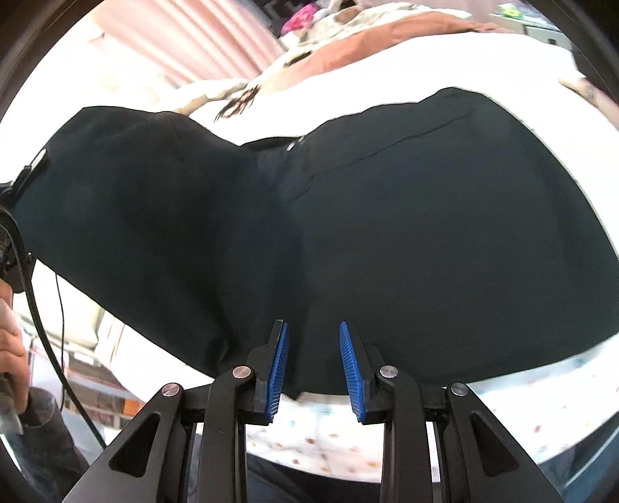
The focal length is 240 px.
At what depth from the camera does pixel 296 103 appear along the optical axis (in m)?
0.565

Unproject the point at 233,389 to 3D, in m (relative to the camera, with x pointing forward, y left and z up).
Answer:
(0.064, 0.024, -0.038)

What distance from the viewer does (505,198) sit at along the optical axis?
0.135 m

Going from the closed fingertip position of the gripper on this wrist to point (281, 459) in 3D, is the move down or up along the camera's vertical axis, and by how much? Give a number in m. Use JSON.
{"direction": "down", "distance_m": 0.117}

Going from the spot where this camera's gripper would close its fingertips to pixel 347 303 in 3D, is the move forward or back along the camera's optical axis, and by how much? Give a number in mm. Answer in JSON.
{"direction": "forward", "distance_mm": 34}

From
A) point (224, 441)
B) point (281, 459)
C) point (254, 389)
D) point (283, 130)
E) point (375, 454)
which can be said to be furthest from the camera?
point (283, 130)

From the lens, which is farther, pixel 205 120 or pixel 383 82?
pixel 205 120

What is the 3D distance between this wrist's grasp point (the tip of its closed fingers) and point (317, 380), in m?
0.048

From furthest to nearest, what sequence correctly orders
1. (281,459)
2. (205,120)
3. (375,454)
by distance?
(205,120), (281,459), (375,454)

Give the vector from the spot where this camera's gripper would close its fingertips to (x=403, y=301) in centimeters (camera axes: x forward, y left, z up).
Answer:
(1.2, -5.7, 1.4)

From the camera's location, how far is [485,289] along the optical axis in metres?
0.115

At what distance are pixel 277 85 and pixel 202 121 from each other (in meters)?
0.411

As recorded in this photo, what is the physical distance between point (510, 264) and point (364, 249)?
0.109m

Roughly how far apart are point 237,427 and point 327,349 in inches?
4.36

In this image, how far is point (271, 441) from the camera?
153 millimetres

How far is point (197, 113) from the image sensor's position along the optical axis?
2.877 ft

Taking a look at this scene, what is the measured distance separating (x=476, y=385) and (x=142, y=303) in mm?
230

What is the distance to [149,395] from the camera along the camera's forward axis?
271 millimetres

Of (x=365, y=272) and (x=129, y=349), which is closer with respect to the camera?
(x=365, y=272)

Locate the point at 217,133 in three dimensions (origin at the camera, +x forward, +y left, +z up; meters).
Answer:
(0.756, 0.361, 0.505)

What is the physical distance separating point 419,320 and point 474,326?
3.4cm

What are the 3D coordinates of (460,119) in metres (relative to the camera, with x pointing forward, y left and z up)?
(0.190, -0.166, 0.163)

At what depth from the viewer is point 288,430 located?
151 mm

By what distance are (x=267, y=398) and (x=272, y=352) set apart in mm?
23

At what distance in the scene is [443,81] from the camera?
26.7cm

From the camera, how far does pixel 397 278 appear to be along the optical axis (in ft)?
0.495

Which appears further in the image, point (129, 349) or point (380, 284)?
point (129, 349)
